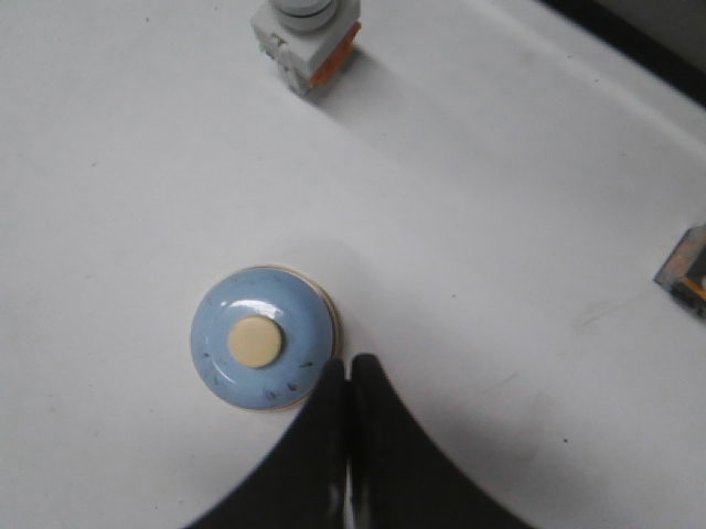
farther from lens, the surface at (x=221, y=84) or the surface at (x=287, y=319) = surface at (x=221, y=84)
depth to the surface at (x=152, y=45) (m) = 0.274
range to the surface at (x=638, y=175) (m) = 0.273
